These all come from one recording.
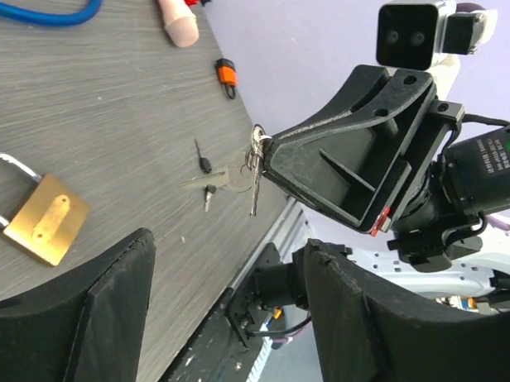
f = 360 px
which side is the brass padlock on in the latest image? Left
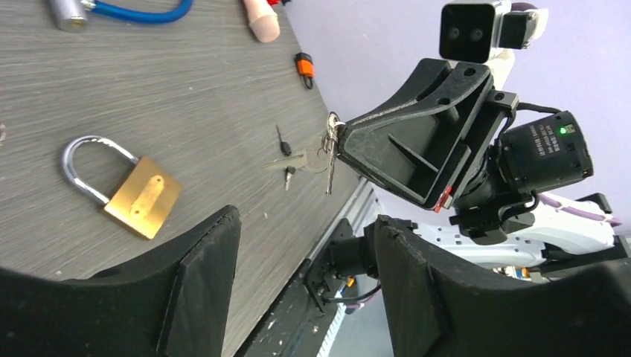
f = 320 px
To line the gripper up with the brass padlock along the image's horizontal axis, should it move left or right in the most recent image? Left
